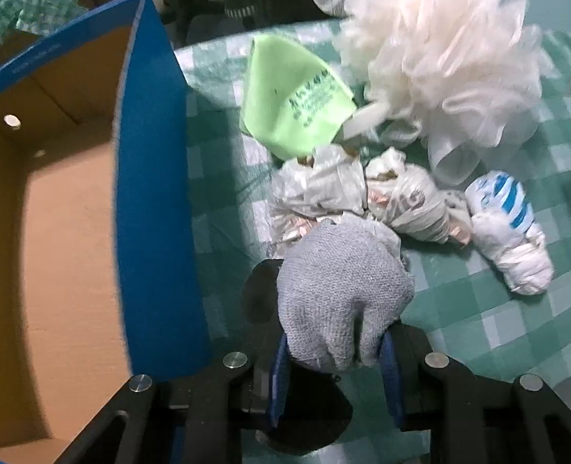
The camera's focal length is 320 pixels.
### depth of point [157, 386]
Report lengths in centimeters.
7.4

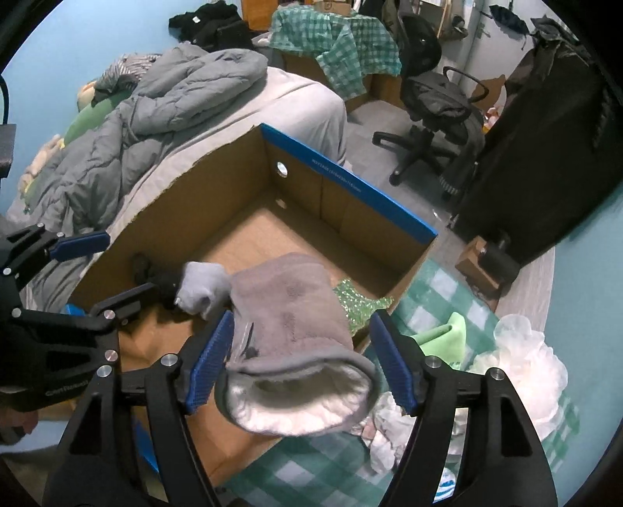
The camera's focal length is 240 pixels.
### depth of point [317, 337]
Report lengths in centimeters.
12.5

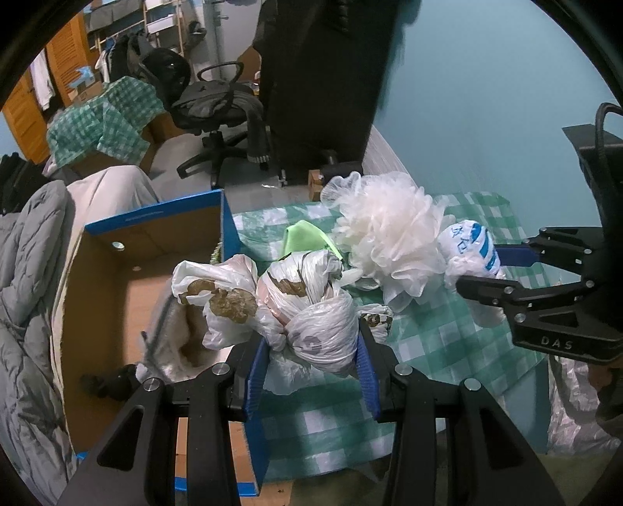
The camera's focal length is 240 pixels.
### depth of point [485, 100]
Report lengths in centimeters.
38.2

